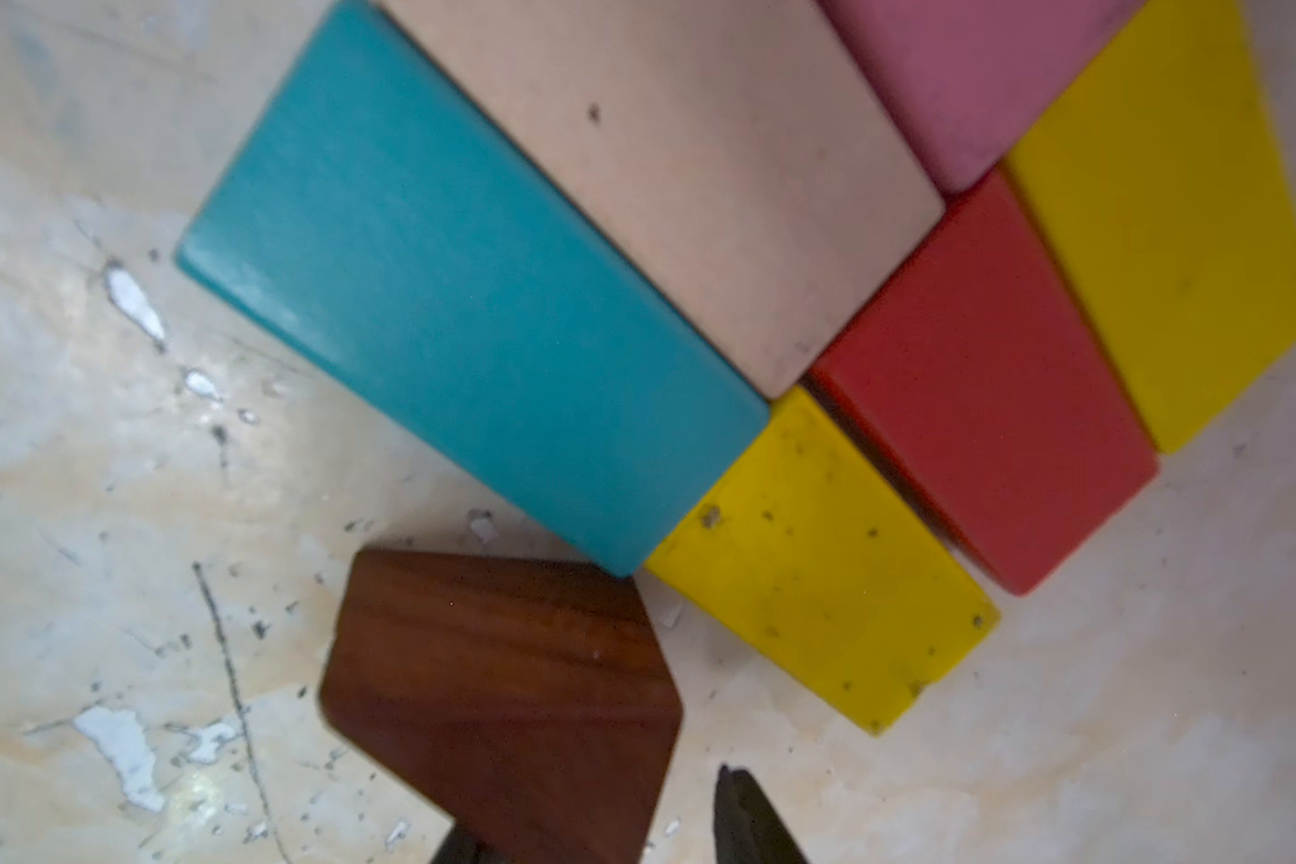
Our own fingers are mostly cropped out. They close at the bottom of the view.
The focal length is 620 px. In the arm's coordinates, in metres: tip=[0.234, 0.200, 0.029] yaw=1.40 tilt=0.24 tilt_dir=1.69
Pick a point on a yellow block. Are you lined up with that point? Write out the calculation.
Yellow block: pixel (1147, 176)
Spot straight below the gripper: (614, 809)
Error right in the picture: about 0.071 m
Error up in the picture: about 0.084 m
Picture right, in the arm's axes = (cos(yaw), sin(yaw)) = (cos(1.40), sin(1.40)) = (0.170, 0.985)
Picture up, in the arm's axes = (-sin(yaw), cos(yaw)) = (-0.985, 0.170)
Move = error right * picture right + error up * picture up = 0.071 * (0.170, 0.985) + 0.084 * (-0.985, 0.170) = (-0.071, 0.084) m
Target = tip + move = (0.234, 0.200) + (-0.071, 0.084) = (0.163, 0.284) m
Length of the move = sqrt((-0.071)^2 + 0.084^2) = 0.110 m
Lined up (within 0.02 m)? 0.110 >= 0.02, so no
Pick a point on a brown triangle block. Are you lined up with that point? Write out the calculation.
Brown triangle block: pixel (496, 682)
Spot straight below the gripper: (614, 809)
Error right in the picture: about -0.016 m
Error up in the picture: about 0.030 m
Picture right, in the arm's axes = (cos(yaw), sin(yaw)) = (cos(1.40), sin(1.40)) = (0.170, 0.985)
Picture up, in the arm's axes = (-sin(yaw), cos(yaw)) = (-0.985, 0.170)
Move = error right * picture right + error up * picture up = -0.016 * (0.170, 0.985) + 0.030 * (-0.985, 0.170) = (-0.032, -0.011) m
Target = tip + move = (0.234, 0.200) + (-0.032, -0.011) = (0.202, 0.189) m
Length of the move = sqrt((-0.032)^2 + (-0.011)^2) = 0.034 m
Lined up (within 0.02 m)? 0.034 >= 0.02, so no
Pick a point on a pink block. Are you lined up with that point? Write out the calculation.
Pink block: pixel (971, 16)
Spot straight below the gripper: (614, 809)
Error right in the picture: about 0.039 m
Error up in the picture: about 0.099 m
Picture right, in the arm's axes = (cos(yaw), sin(yaw)) = (cos(1.40), sin(1.40)) = (0.170, 0.985)
Picture up, in the arm's axes = (-sin(yaw), cos(yaw)) = (-0.985, 0.170)
Move = error right * picture right + error up * picture up = 0.039 * (0.170, 0.985) + 0.099 * (-0.985, 0.170) = (-0.091, 0.055) m
Target = tip + move = (0.234, 0.200) + (-0.091, 0.055) = (0.143, 0.255) m
Length of the move = sqrt((-0.091)^2 + 0.055^2) = 0.106 m
Lined up (within 0.02 m)? 0.106 >= 0.02, so no
